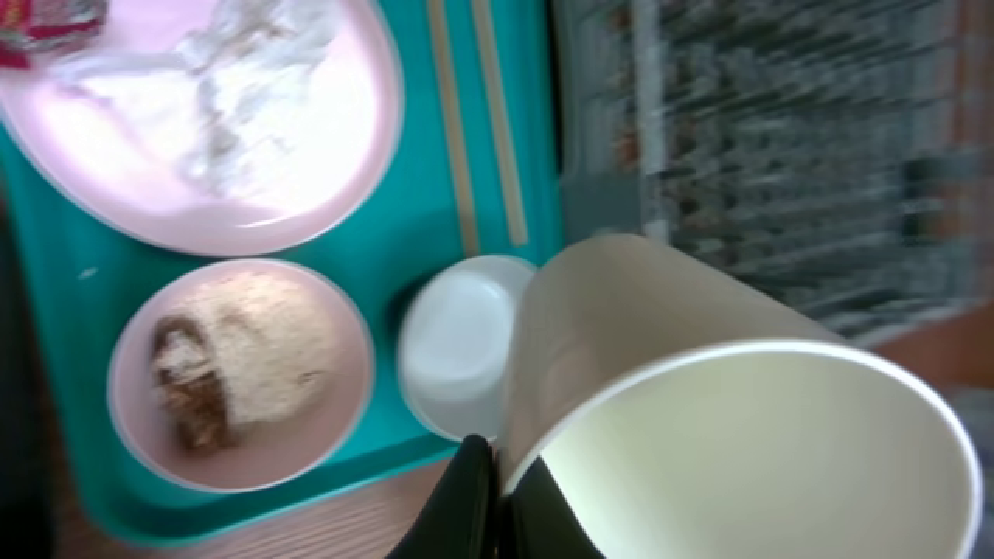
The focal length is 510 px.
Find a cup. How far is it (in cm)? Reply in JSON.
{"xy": [730, 406], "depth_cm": 11.3}
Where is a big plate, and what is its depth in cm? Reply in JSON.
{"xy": [325, 171], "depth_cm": 29.4}
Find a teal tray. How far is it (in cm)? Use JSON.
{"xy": [64, 295], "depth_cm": 24.6}
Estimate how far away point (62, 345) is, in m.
0.244
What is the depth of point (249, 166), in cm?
27.9
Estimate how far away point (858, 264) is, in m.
0.554
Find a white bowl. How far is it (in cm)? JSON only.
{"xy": [452, 342], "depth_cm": 34.9}
